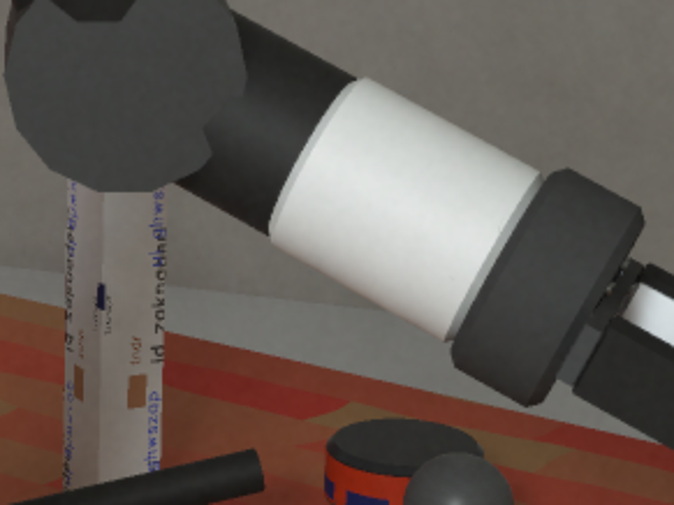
Give me the depth of the can near column 385, row 464. Round it. Use a full sentence. Seen from the camera, the can near column 385, row 464 lies at a depth of 1.4 meters.
So which is further, the spot at pixel column 221, row 191 or the spot at pixel column 93, row 367? Use a full sentence. Between the spot at pixel column 221, row 191 and the spot at pixel column 93, row 367, the object deeper in the scene is the spot at pixel column 93, row 367.
Checking: how far is the box near column 112, row 334 from my camera right now? Round it. Use a full sentence. The box near column 112, row 334 lies at roughly 1.3 meters from the camera.
Say whether the spot at pixel column 283, row 223 is located less than 0.6 meters from the camera that shot this. Return a boolean. false
Report the depth value at the spot at pixel column 130, row 330. Round it. Use a full sentence. The distance from the camera to the spot at pixel column 130, row 330 comes out to 1.4 meters.
Now determine: the spot at pixel column 526, row 297 or the spot at pixel column 332, row 464, which is farther from the camera? Use a full sentence. Between the spot at pixel column 526, row 297 and the spot at pixel column 332, row 464, the more distant from the lens is the spot at pixel column 332, row 464.
What's the depth to the spot at pixel column 394, row 228? Round it. Use a full sentence. In camera coordinates, the spot at pixel column 394, row 228 has a depth of 0.8 meters.
